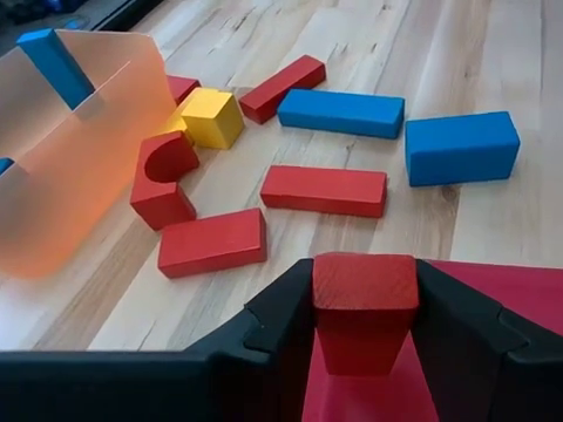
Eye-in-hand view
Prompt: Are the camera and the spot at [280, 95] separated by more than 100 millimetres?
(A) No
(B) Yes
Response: (B) Yes

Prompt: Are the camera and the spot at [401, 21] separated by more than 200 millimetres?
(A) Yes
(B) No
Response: (A) Yes

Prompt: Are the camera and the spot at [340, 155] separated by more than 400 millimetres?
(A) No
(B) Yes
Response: (A) No

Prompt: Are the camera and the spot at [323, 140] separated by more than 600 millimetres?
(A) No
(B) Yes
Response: (A) No

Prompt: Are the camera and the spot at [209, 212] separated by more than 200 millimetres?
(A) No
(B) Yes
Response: (B) Yes

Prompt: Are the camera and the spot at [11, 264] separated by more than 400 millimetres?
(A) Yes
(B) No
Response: (B) No

